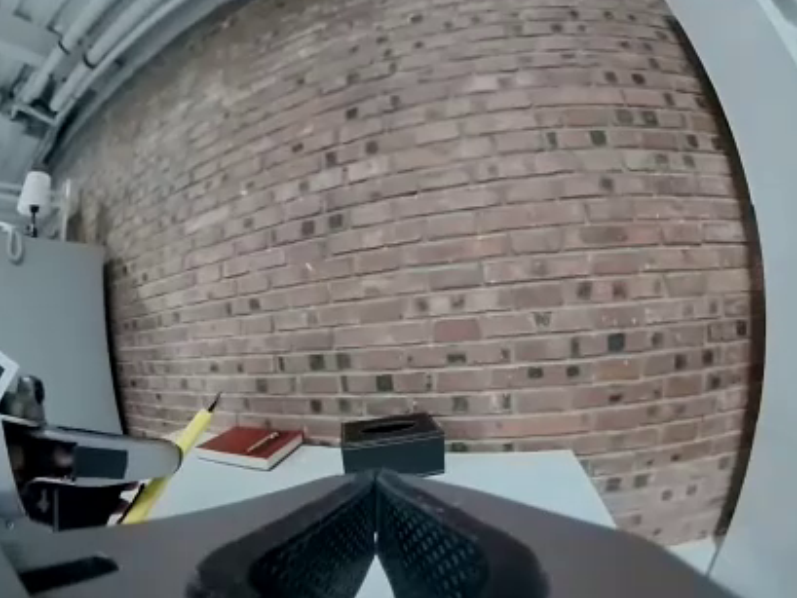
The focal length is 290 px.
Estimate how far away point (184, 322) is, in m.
0.86
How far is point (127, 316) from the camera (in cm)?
96.0
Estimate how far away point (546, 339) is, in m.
0.58
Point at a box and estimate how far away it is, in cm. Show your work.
Pixel: (406, 445)
Edges: (341, 444), (443, 444)
Size in pixels = 443 - 341 = 102 px
True size: about 19.2 cm
Depth = focal length * true size / size in pixels = 290 * 19.2 / 102 = 54.6 cm
